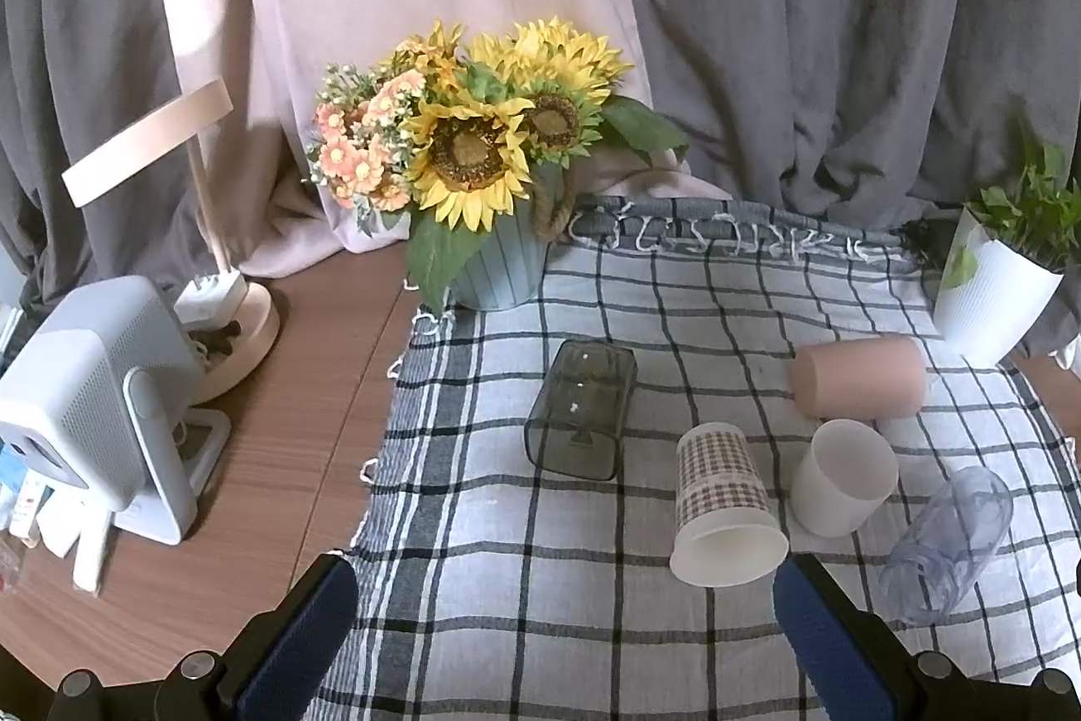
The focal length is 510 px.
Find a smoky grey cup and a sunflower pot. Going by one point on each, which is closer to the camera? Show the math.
Smoky grey cup: pixel (582, 409), depth ≈ 41.6 cm
Sunflower pot: pixel (487, 182), depth ≈ 32.3 cm
Compare the depths: 32.3 < 41.6
Answer: sunflower pot
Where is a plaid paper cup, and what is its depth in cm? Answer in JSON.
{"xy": [725, 505], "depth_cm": 28.6}
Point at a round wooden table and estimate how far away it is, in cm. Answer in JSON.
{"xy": [257, 480], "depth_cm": 38.2}
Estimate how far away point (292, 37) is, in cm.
35.9
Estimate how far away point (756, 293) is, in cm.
52.6
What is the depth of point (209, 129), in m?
0.440
